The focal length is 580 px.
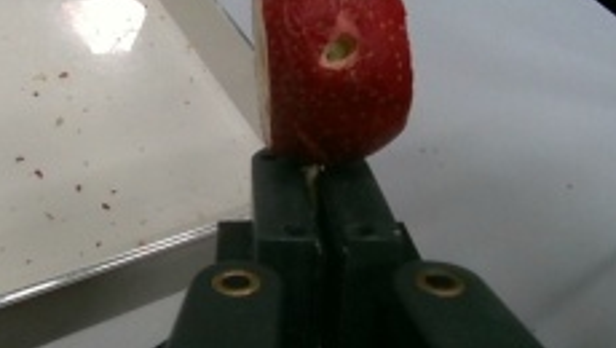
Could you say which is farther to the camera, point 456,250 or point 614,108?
point 614,108

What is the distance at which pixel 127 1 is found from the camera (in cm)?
21.5

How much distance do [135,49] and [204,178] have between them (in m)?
0.059

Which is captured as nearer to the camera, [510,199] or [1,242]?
[1,242]

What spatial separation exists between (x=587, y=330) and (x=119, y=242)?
0.155 metres

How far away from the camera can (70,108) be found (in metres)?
0.170

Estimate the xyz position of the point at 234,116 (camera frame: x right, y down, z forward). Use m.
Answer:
(-0.026, -0.020, 0.198)

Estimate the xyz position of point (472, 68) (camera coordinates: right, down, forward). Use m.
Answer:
(0.080, -0.052, 0.294)

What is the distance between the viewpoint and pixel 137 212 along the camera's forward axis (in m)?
0.157

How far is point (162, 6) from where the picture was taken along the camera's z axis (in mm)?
221

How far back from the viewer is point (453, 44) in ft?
0.996

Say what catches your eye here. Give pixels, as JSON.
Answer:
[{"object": "red fruit slice", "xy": [333, 60]}]

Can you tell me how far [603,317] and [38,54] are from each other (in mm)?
209

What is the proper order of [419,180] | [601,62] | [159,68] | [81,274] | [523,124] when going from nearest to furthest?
[81,274] → [159,68] → [419,180] → [523,124] → [601,62]

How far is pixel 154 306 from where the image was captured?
14.5 centimetres

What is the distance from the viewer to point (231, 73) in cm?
20.3

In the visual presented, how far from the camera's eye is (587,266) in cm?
22.7

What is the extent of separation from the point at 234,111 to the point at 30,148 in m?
0.070
